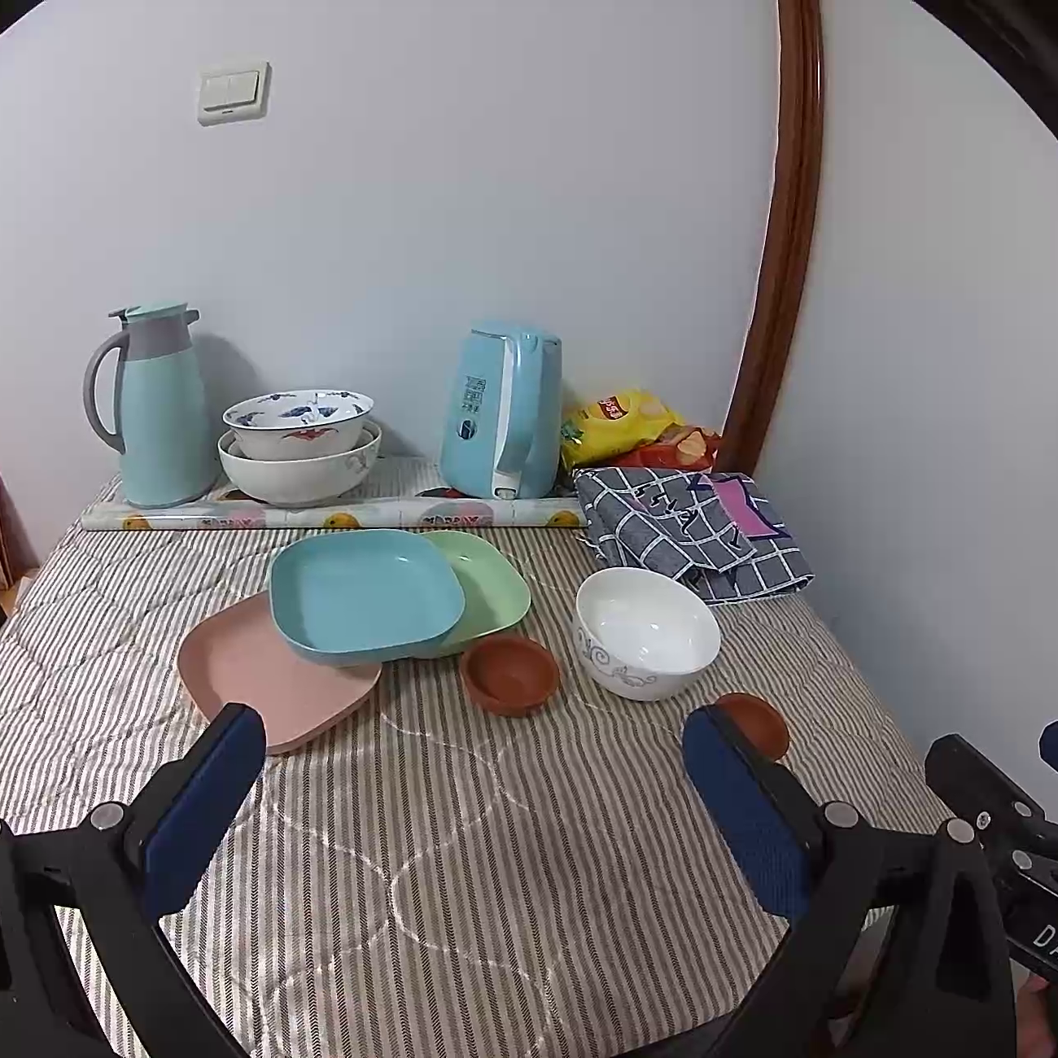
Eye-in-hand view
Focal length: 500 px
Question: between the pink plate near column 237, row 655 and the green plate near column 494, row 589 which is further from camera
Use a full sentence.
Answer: Out of the pink plate near column 237, row 655 and the green plate near column 494, row 589, the one further from the camera is the green plate.

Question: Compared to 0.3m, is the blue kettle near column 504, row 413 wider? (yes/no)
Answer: no

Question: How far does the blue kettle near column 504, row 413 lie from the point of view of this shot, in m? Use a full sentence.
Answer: The range from the camera to the blue kettle near column 504, row 413 is 0.521m.

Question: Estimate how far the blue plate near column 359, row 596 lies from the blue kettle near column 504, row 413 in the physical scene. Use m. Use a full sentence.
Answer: The 3D distance between the blue kettle near column 504, row 413 and the blue plate near column 359, row 596 comes to 0.260m.

